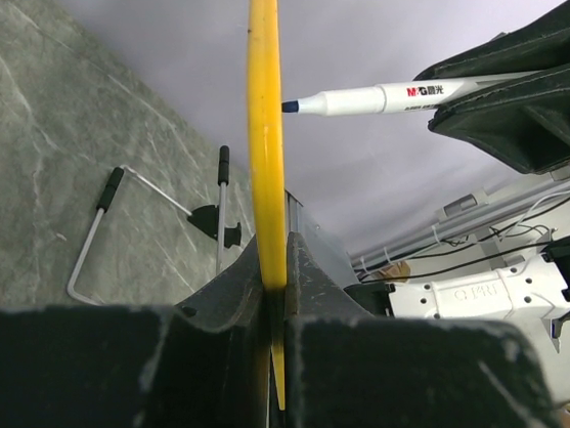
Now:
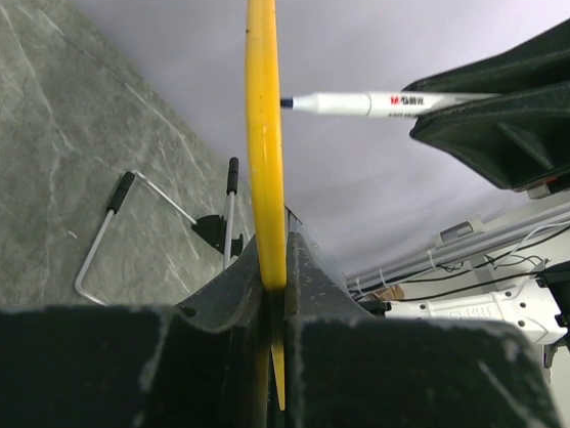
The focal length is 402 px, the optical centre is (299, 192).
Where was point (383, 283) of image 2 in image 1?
[388, 260]
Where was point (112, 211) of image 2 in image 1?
[102, 209]
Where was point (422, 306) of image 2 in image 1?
[426, 286]
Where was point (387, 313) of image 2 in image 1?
[391, 297]
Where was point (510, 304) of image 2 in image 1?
[515, 280]
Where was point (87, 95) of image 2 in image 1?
[68, 90]
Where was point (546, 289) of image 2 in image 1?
[553, 263]
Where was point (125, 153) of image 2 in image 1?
[112, 147]
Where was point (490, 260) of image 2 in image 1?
[496, 232]
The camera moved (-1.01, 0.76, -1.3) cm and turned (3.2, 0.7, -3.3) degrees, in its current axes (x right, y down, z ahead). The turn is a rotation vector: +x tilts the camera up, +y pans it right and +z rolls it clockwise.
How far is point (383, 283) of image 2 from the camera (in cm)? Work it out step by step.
Same point in image 1: (388, 260)
Lens distortion: small
Corrected for the turn = (388, 260) rotated by (-3.2, -0.7, 3.3) degrees = (379, 288)
Disparity in y = 288 - 283 = 5 px, too small to triangulate
Depth by eye ≈ 84.1 cm
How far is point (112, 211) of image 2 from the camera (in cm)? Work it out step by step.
Same point in image 1: (102, 209)
Lens distortion: small
Corrected for the turn = (102, 209) rotated by (-3.2, -0.7, 3.3) degrees = (94, 220)
Disparity in x = 94 - 112 = -18 px
Pixels from centre = 94 - 299 = -205 px
Depth = (focal length × move right - pixels from centre × move ahead) / disparity = (402 × (-1.01) - (-205) × (-1.3)) / (-18) = (-406.02 - 266.5) / (-18) = -672.52 / (-18) = 37.4 cm
